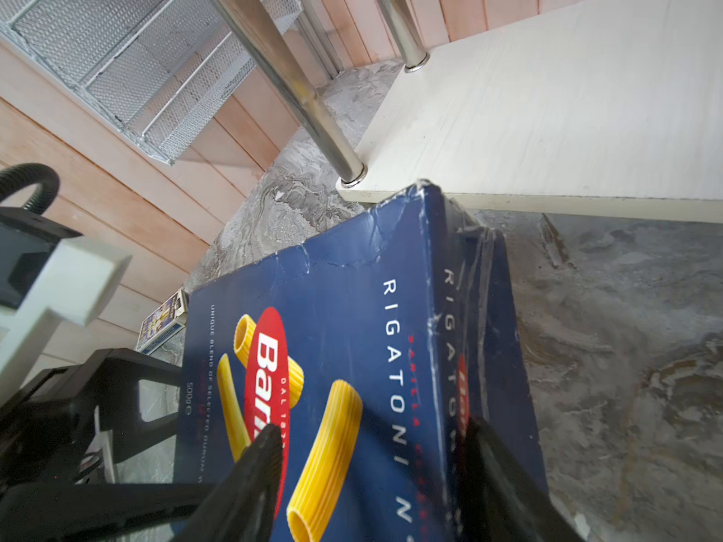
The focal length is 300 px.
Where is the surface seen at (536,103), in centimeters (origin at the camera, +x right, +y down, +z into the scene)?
(13.1, -11.7, 22.2)

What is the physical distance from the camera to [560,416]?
0.181m

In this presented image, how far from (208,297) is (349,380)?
0.136 m

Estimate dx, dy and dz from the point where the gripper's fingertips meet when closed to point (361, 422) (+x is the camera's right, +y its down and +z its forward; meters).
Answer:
(-0.001, -0.002, 0.005)

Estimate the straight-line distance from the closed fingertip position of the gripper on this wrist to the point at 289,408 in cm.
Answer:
4.6

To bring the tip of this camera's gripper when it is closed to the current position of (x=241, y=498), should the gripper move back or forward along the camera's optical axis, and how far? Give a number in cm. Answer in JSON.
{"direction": "back", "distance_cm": 2.7}

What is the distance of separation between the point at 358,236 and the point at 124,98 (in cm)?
55.2

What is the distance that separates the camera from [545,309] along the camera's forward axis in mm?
212

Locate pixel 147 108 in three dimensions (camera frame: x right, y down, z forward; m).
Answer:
(-0.339, -0.242, 0.482)

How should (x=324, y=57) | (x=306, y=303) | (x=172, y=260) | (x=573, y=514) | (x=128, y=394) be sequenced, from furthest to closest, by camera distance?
(x=324, y=57), (x=172, y=260), (x=128, y=394), (x=573, y=514), (x=306, y=303)

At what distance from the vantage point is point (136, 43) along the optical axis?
45.8 centimetres

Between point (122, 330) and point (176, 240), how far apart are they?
0.182 meters

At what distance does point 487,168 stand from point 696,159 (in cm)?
10.5

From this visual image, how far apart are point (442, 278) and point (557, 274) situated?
7.06 inches

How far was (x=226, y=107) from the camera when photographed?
57.7cm

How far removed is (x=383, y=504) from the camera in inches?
3.52

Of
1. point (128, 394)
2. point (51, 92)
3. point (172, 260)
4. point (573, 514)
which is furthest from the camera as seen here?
point (172, 260)

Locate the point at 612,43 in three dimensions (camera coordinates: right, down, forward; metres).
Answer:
(0.179, -0.152, 0.211)

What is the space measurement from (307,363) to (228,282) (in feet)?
0.291

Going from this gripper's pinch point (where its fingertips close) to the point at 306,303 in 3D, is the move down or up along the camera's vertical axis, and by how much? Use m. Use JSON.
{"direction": "up", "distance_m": 0.036}

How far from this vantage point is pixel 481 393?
95 millimetres

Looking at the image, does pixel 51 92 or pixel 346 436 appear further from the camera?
pixel 51 92

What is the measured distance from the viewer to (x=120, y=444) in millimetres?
195

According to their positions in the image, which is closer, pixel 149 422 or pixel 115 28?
pixel 149 422

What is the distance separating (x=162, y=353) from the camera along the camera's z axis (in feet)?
1.501

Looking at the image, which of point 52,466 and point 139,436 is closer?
point 52,466

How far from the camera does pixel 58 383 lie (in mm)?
158
